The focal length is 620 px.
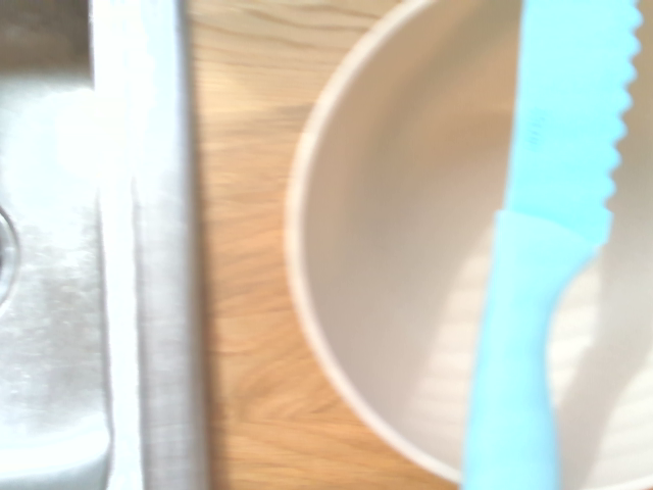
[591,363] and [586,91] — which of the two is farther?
[591,363]

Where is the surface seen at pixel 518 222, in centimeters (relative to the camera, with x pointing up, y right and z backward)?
(0.6, 6.3, -20.5)

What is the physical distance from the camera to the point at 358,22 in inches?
12.06

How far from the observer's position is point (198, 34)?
300 mm

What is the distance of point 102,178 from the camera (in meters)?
0.286

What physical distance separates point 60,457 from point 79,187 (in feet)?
0.402

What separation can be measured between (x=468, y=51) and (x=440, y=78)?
0.015 m

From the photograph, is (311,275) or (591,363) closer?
(311,275)

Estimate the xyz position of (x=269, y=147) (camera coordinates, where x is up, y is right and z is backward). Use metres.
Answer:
(0.044, -0.028, -0.298)

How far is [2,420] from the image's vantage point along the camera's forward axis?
280mm

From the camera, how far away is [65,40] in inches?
11.49

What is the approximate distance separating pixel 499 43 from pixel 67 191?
202 millimetres

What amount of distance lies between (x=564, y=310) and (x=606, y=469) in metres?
0.074

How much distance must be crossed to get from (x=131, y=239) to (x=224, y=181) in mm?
51

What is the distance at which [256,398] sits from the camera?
0.948 ft

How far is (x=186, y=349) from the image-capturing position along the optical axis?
283 millimetres

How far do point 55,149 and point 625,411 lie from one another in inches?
11.13

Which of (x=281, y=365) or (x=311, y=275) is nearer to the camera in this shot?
(x=311, y=275)

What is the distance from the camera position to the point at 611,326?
11.64 inches

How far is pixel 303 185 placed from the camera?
210 millimetres

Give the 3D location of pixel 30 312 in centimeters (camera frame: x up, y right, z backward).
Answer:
(-3.3, -13.5, -28.4)
